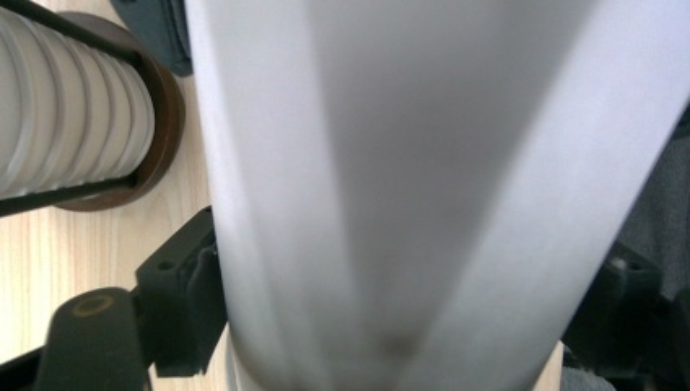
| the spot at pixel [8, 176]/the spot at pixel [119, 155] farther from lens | The spot at pixel [119, 155] |
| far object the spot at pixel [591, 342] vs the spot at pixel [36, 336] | The spot at pixel [36, 336] |
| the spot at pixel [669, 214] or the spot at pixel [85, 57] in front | The spot at pixel [85, 57] |
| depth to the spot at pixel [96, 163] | 16.2 centimetres |
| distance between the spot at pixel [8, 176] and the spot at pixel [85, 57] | 6.0 centimetres |
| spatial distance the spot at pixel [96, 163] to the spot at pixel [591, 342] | 19.2 centimetres |
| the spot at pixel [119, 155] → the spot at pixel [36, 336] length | 14.2 centimetres |
